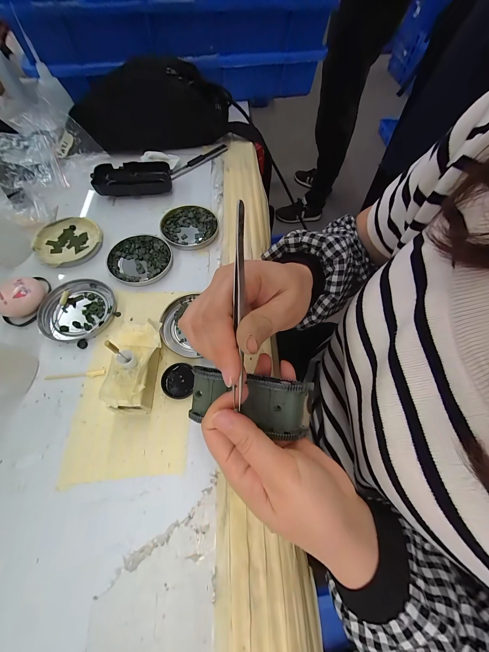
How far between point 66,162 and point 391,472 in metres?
0.582

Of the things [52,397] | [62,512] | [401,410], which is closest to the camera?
[401,410]

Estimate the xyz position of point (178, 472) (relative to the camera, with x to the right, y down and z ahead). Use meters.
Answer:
(-0.058, 0.130, 0.223)

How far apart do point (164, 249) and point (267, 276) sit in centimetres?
20.3

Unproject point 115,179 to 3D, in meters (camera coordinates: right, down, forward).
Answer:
(-0.199, -0.226, 0.386)

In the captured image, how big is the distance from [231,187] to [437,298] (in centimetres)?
33.3

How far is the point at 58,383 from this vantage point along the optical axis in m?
0.251

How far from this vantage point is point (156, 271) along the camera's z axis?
1.025 ft

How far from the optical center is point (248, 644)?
0.171 meters

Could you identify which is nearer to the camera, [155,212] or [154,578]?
[154,578]

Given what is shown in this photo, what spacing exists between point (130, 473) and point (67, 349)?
0.145 metres

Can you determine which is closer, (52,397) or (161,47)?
(52,397)

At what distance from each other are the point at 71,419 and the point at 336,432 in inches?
10.88

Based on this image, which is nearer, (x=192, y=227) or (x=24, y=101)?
(x=192, y=227)

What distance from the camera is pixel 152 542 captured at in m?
0.200

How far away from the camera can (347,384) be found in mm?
237

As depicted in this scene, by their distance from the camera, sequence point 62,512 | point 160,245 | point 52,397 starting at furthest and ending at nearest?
1. point 160,245
2. point 52,397
3. point 62,512

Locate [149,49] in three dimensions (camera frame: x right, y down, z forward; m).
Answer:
(-0.157, -0.461, 0.416)

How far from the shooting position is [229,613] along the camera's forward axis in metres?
0.181

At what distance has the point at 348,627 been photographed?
0.563 feet

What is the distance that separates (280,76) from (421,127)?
556 millimetres

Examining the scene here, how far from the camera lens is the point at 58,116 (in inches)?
15.52

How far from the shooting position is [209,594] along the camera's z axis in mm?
188
